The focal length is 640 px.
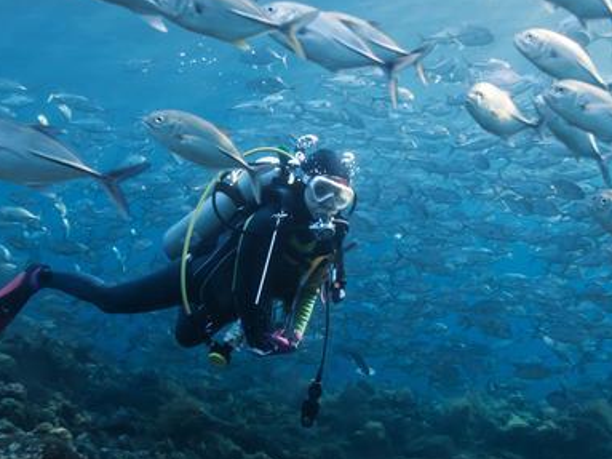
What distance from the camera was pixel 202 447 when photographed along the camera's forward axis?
8.63 m

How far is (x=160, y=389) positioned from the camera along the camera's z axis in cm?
1138

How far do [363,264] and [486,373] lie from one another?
7496 millimetres

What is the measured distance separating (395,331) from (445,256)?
111 inches

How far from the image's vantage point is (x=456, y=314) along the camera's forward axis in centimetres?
1904

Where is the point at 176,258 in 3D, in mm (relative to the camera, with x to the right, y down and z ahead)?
(-1340, 338, 6681)

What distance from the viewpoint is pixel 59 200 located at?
19426 millimetres

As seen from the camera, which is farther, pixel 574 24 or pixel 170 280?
pixel 574 24

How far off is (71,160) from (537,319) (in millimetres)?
15856

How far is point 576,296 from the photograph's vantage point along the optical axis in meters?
17.3

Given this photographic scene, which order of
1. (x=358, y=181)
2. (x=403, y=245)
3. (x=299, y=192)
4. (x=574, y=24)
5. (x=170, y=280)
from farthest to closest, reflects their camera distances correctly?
(x=358, y=181)
(x=403, y=245)
(x=574, y=24)
(x=170, y=280)
(x=299, y=192)

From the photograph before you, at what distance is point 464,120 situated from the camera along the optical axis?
3259 centimetres

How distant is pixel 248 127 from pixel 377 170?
643 inches

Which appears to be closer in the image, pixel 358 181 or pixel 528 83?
pixel 528 83

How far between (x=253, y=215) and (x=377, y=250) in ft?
88.2

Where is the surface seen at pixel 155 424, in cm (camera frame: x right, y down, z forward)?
(-218, 289, 908)

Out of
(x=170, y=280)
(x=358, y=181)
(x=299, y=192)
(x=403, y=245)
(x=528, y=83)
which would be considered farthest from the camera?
(x=358, y=181)

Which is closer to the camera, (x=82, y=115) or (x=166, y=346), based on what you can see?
(x=166, y=346)

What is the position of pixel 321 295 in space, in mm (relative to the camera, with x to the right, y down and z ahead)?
(164, 662, 6087)

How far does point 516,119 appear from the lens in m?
7.38

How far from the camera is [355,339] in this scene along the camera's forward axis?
20.0 meters

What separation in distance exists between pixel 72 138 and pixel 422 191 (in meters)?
19.9

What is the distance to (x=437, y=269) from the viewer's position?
19.4 meters
